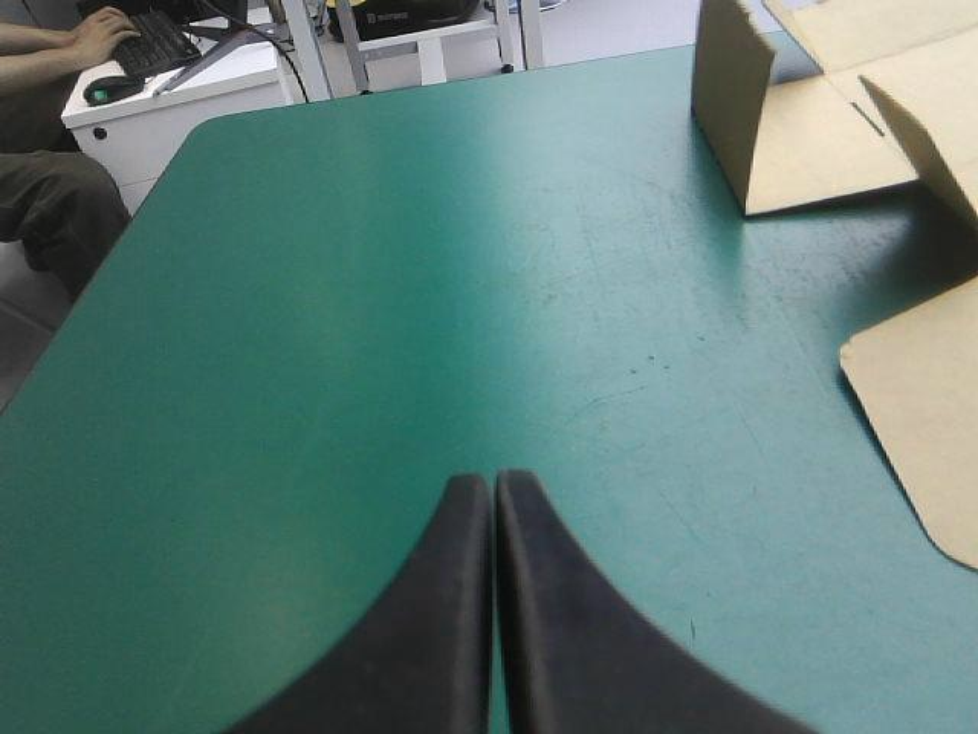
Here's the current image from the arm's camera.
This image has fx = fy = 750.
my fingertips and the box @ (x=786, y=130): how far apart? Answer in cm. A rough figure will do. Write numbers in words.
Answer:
forty-four centimetres
